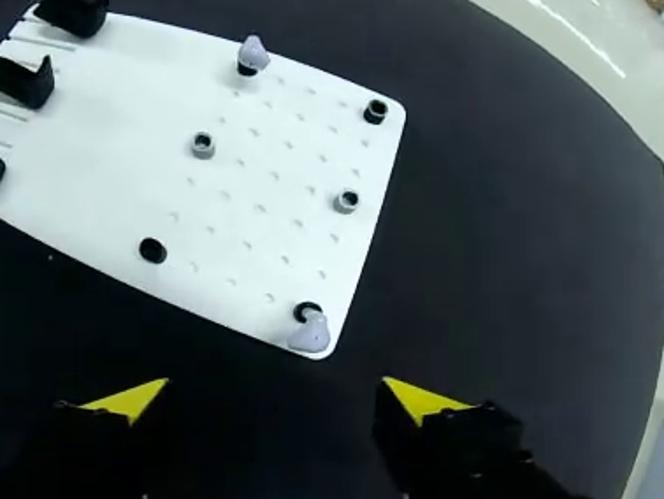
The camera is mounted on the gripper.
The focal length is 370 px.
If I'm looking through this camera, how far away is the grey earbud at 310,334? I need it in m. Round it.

0.15

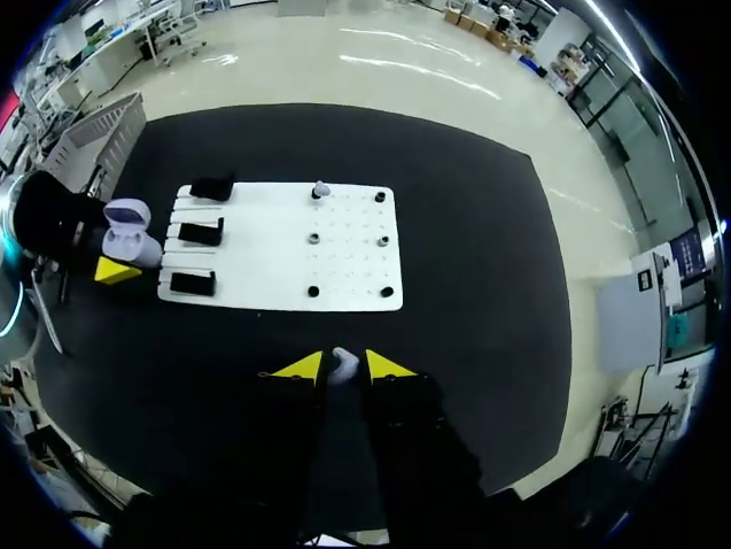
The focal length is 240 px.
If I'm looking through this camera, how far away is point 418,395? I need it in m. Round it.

0.08

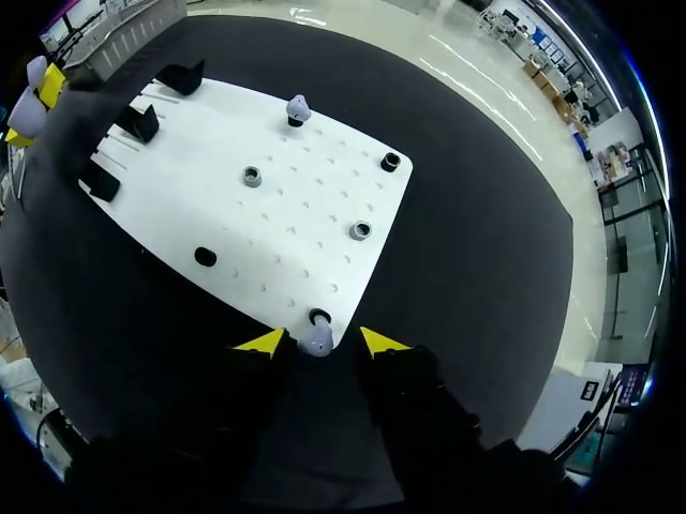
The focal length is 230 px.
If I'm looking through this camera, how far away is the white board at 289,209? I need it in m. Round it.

0.15

